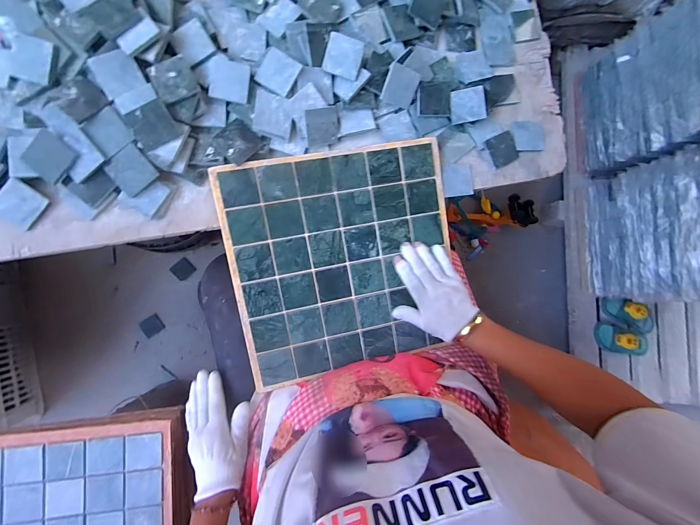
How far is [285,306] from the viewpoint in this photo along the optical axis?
457 millimetres

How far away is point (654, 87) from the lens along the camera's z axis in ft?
2.704

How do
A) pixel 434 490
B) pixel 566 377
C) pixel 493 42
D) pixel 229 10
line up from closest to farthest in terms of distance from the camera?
pixel 434 490 → pixel 566 377 → pixel 229 10 → pixel 493 42

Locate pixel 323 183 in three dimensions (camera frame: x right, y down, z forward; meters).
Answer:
(-0.038, -0.114, 0.446)

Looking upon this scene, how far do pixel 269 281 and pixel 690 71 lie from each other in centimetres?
110.2

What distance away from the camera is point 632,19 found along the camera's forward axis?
3.022 ft

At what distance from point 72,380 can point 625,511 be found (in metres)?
1.171

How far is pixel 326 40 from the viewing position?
0.424 m

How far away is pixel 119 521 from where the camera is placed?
0.458 m

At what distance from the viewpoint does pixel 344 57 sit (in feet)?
1.399

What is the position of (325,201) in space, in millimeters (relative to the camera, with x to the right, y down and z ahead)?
(-36, -88, 450)

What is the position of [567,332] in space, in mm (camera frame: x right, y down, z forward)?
(716, 231, 1019)

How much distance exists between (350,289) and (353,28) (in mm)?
378

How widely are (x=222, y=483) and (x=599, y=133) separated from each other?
1.312 m

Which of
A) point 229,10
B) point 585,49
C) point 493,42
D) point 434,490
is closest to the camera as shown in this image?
point 434,490

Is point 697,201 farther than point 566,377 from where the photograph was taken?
Yes

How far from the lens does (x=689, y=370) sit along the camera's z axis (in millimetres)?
1065

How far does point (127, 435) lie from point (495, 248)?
105.4 cm

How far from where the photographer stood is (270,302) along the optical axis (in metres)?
0.453

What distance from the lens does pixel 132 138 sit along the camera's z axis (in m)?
0.404

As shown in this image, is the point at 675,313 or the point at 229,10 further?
the point at 675,313

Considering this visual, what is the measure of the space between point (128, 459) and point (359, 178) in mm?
547

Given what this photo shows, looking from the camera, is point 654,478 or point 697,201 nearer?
point 654,478
